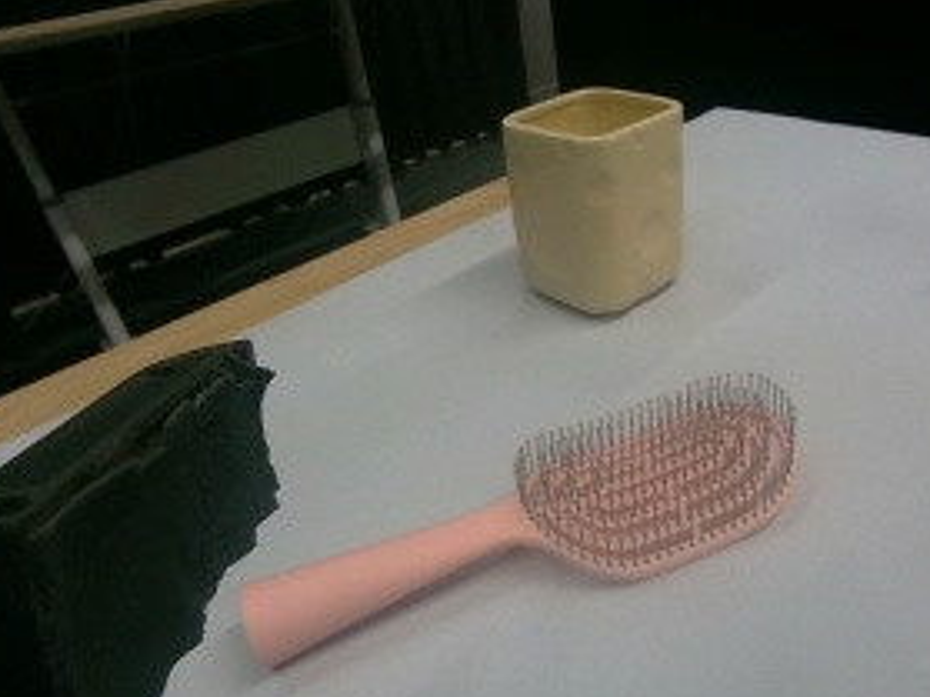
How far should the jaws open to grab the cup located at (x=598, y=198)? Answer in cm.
9.9

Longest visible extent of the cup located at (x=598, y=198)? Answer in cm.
14.0

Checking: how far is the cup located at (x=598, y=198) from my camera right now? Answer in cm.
38.5

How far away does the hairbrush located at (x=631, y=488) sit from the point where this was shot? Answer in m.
0.297

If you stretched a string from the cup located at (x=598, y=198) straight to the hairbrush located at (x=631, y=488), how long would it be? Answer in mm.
162

